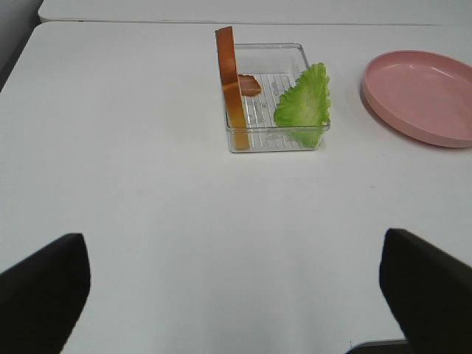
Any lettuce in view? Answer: yes
